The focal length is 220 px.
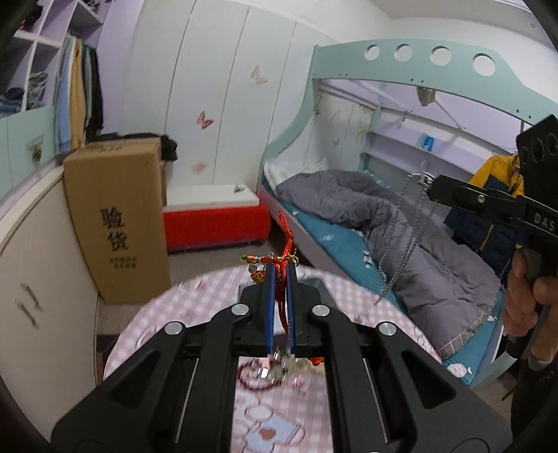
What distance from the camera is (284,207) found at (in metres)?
1.433

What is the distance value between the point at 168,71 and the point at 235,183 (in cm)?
101.3

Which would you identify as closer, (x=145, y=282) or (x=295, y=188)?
(x=145, y=282)

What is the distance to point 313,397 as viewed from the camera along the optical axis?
21.7cm

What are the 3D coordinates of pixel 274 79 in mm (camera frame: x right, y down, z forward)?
(-47, -1013, 1377)

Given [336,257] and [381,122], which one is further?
[381,122]

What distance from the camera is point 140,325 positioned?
0.254 m

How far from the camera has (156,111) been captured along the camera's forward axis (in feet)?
3.702

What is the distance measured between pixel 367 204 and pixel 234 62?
1.281 meters

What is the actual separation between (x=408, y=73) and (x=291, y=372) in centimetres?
124.9

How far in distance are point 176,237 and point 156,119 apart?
2.620ft

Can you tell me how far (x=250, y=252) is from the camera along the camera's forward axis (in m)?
1.582

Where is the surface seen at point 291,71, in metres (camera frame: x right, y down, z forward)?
(0.082, -1.107, 1.390)

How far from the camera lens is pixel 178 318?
292 millimetres

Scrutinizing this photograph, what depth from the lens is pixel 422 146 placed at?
4.923 ft

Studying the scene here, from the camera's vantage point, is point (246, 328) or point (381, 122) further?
point (381, 122)

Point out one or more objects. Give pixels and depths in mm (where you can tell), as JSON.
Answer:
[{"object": "red bench", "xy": [216, 223], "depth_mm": 1362}, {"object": "pink checked table", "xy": [195, 299], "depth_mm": 335}, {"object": "red cord bracelet", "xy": [283, 258]}, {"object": "grey quilt", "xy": [400, 237], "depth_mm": 902}, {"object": "tall cardboard box", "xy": [118, 223], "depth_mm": 723}]

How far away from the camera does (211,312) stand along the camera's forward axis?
0.320m
